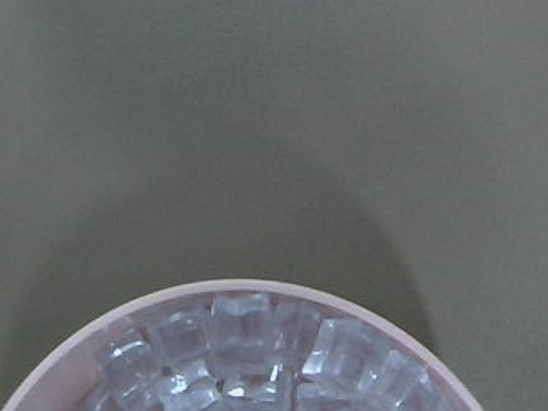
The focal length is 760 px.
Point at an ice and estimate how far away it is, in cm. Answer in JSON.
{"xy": [345, 360], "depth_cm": 28.5}
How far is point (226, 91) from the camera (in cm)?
37.1
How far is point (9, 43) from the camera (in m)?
0.38
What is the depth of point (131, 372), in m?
0.30
